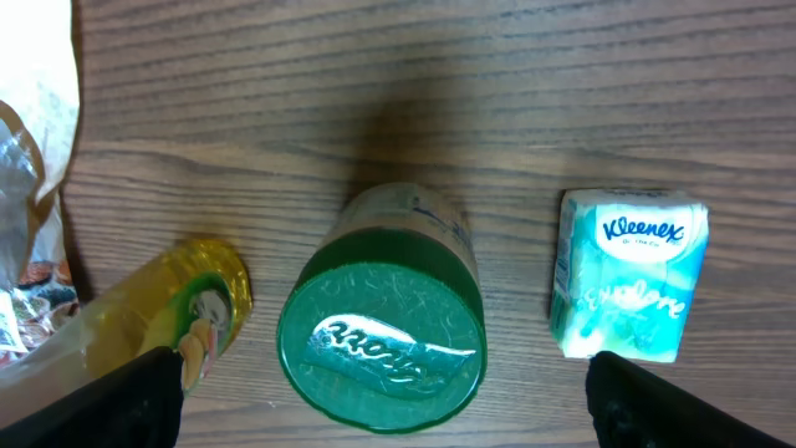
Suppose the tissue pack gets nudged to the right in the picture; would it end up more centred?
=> no
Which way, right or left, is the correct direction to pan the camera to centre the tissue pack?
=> right
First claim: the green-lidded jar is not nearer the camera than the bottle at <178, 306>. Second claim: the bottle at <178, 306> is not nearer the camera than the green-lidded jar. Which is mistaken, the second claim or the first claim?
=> the first claim
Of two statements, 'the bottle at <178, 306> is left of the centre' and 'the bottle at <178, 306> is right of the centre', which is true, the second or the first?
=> the first
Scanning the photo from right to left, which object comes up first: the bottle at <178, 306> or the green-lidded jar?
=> the green-lidded jar
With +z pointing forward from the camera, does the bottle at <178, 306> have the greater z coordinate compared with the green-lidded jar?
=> yes
